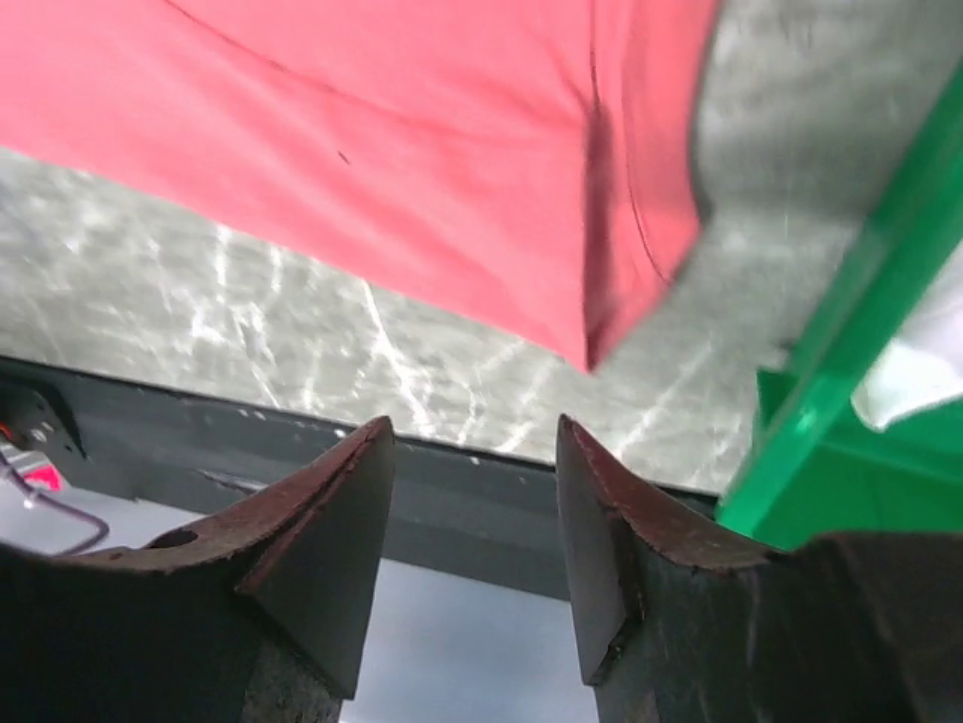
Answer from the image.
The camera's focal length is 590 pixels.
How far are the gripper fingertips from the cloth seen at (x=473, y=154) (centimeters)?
Around 11.0 centimeters.

